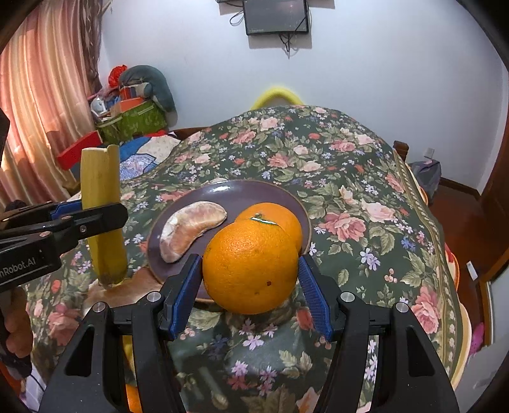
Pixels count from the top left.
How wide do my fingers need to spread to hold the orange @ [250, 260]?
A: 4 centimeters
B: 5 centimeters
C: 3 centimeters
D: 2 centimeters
B: 5 centimeters
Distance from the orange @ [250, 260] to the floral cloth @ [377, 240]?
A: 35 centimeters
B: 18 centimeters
B: 18 centimeters
